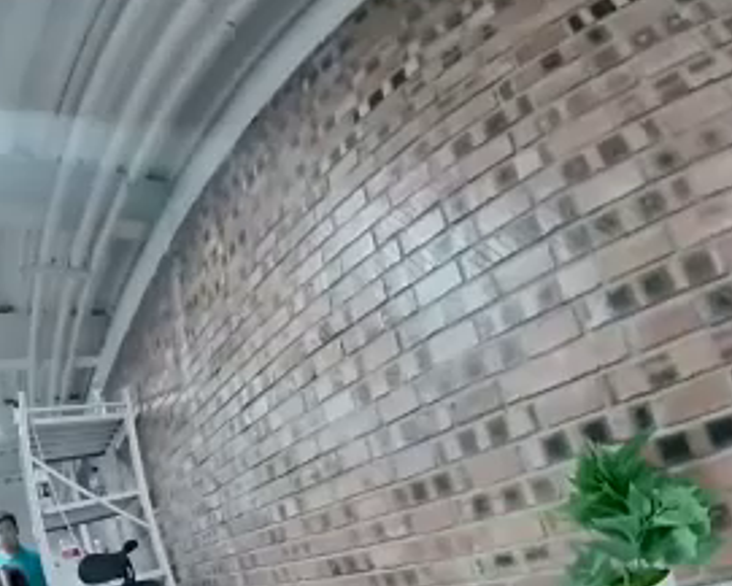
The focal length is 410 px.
1. Please report the distance between the lens and the spot at pixel column 314, row 320. Roughly is fine.
1.09 m
2. does the camera sit more than 0.9 m from the spot at pixel column 606, row 214
no
3. What's the depth to the spot at pixel column 379, row 195? Roughly is fine.
0.98 m
4. Depth estimate for the spot at pixel column 422, row 349, please. Roughly is fine.
0.81 m
5. How far is the spot at pixel column 398, row 549 from me, looking through this camera? Roughly is fine.
0.81 m
6. Quick check: how far is the spot at pixel column 644, row 584 from the spot at pixel column 606, row 214? Roughly is fine.
0.55 m
7. Is the spot at pixel column 257, row 176 or is the spot at pixel column 644, row 584 the farther one from the camera?
the spot at pixel column 257, row 176
